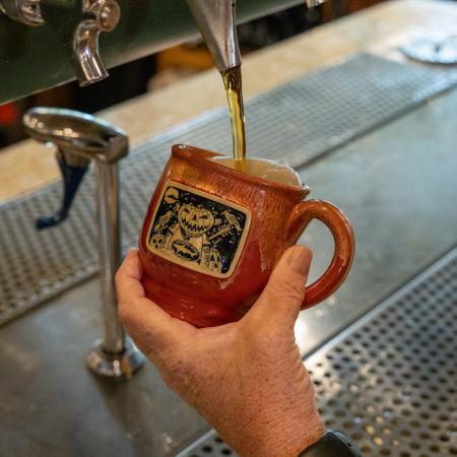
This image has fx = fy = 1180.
Operator: How wide does the orange ceramic mug @ <226, 239> measure (inches)? Answer in a sentence.
Robot: The orange ceramic mug @ <226, 239> is roughly 5.2 in across.
Operator: Report the longest visible dimension of the mug rim. Give it in inches. Answer in a sentence.
Robot: The actual length of the mug rim is close to 3.5 in.
Operator: please estimate depth for the mug handle @ <340, 246>
Give it in inches. Answer in a sentence.
Robot: By my estimate, the mug handle @ <340, 246> is 28.4 in from the camera.
Operator: How far apart, point to point, are the mug handle @ <340, 246> and the metal faucet @ <74, 165> (inches)? Answer in a sentence.
Robot: The straight-line distance between the mug handle @ <340, 246> and the metal faucet @ <74, 165> is 12.0 in.
Operator: Width of the mug handle @ <340, 246> please. Give it in inches. Answer in a sentence.
Robot: The span of the mug handle @ <340, 246> from edge to edge is 1.5 in.
Operator: Guess the length of the metal faucet @ <74, 165>. Give it in inches. Answer in a sentence.
Robot: The physical length of the metal faucet @ <74, 165> comes to roughly 8.5 in.
